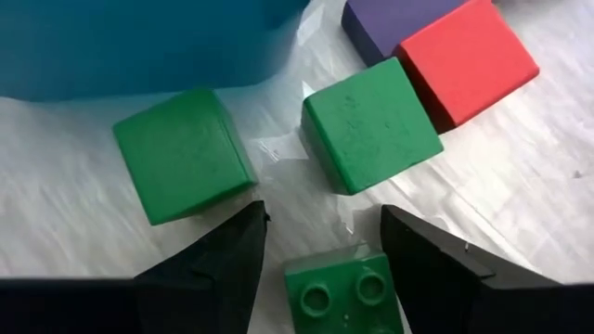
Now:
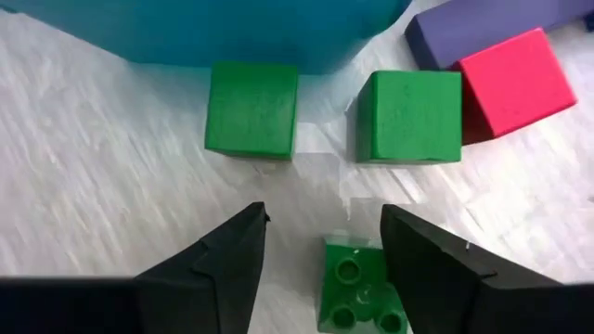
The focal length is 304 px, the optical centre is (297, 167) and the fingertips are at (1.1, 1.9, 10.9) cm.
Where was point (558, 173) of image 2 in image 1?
[534, 153]
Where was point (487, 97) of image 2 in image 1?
[440, 82]
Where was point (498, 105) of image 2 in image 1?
[455, 88]
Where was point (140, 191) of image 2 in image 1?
[62, 252]
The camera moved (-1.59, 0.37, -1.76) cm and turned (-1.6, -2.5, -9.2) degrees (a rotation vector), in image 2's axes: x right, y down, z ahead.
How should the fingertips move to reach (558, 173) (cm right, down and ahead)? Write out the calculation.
Match in image 1: (534, 153)
Lens distortion: small
With the camera's turn undone = (534, 153) rotated by (1.6, 2.5, 9.2) degrees = (556, 184)
Disparity in y = 184 - 173 = 11 px
Pixels from centre = 184 - 167 = 17 px
Depth = (focal length * move down - pixels from centre * move ahead) / disparity = (304 * 0.37 - 17 * (-1.76)) / 11 = (112.48 - (-29.92)) / 11 = 142.4 / 11 = 12.9 cm
Right of the camera = (x - centre x) * depth / focal length = (558 - 297) * 12.9 / 304 = 11.1 cm
Down from the camera = (y - centre y) * depth / focal length = (173 - 167) * 12.9 / 304 = 0.3 cm
Offset = (right, down, depth) - fingertips = (11.1, 0.3, 12.9) - (1.1, 1.9, 10.9) = (10.0, -1.6, 2.0) cm
Would closing now pinch that exact spot? no
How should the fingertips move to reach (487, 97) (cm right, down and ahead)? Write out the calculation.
Match in image 1: (440, 82)
Lens distortion: small, but the point shifts too little to triangulate reliably
Depth: about 10.3 cm
Right of the camera = (x - centre x) * depth / focal length = (487 - 297) * 10.3 / 304 = 6.4 cm
Down from the camera = (y - centre y) * depth / focal length = (97 - 167) * 10.3 / 304 = -2.4 cm
Offset = (right, down, depth) - fingertips = (6.4, -2.4, 10.3) - (1.1, 1.9, 10.9) = (5.3, -4.3, -0.6) cm
Would closing now pinch that exact spot? no
